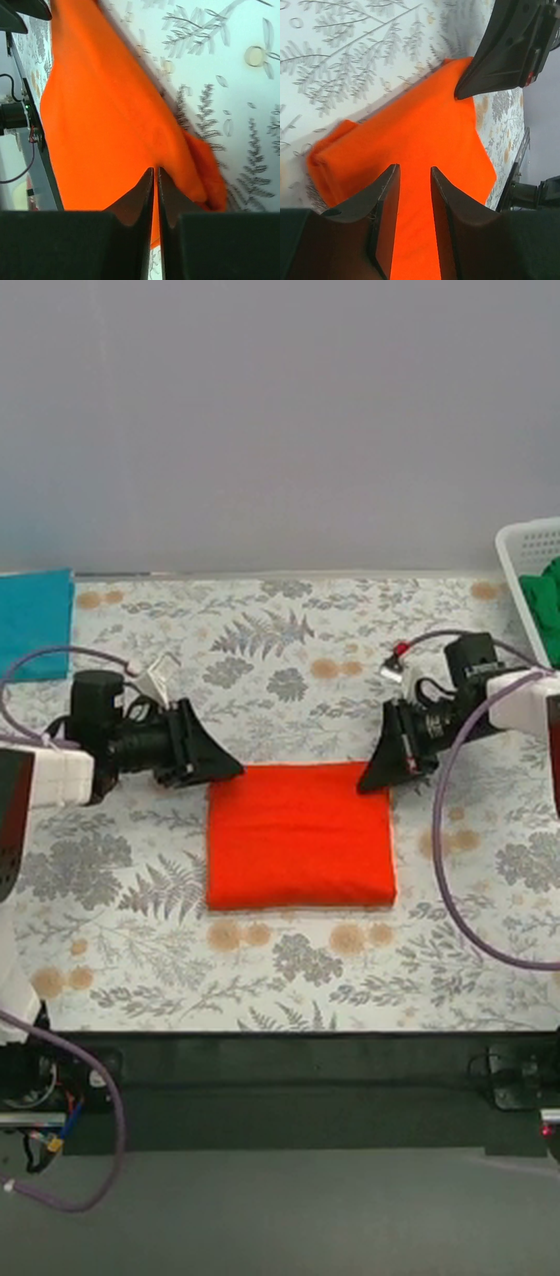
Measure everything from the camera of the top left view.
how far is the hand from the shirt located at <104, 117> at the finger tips 70 millimetres.
